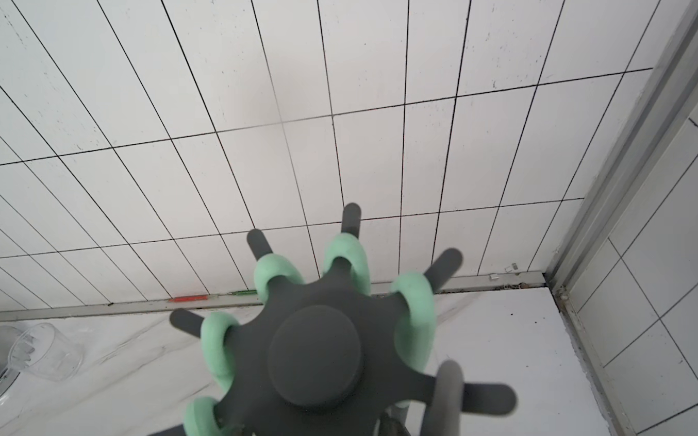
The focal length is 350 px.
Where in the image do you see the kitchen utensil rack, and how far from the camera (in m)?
(312, 354), 0.093 m

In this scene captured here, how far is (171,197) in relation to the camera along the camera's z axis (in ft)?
1.506

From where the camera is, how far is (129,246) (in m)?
0.523

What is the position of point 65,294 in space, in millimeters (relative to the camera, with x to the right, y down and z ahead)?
(-551, 138, 605)

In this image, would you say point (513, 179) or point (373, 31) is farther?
point (513, 179)

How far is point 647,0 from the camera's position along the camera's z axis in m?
0.336

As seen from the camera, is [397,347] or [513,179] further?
[513,179]

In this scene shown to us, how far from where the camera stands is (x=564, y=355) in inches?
19.13

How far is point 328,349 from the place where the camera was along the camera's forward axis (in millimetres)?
94

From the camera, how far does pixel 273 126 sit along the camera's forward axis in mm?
395

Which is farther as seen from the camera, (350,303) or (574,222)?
(574,222)

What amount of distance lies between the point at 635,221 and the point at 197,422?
0.526m

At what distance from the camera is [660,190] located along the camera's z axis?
1.367 ft

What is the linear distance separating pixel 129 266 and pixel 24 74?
0.310 metres

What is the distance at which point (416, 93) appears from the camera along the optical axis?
379 millimetres

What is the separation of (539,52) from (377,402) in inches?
14.54

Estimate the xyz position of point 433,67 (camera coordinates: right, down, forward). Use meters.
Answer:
(0.079, -0.135, 0.361)

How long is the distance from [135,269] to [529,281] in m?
0.656
